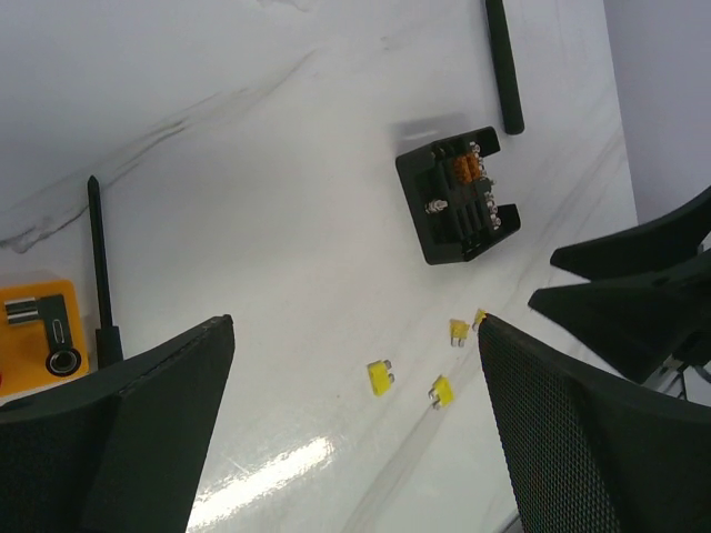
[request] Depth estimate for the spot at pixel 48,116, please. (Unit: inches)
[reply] Approximately 7.1 in.
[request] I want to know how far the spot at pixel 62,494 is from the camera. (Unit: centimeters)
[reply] Approximately 6.5 cm.
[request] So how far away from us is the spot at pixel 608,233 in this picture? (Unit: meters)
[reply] Approximately 0.557 m.
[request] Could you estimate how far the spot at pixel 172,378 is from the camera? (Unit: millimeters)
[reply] Approximately 102 mm.
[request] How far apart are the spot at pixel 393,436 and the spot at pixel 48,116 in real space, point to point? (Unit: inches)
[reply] Approximately 10.1 in.
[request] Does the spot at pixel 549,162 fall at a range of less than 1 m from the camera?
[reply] Yes.
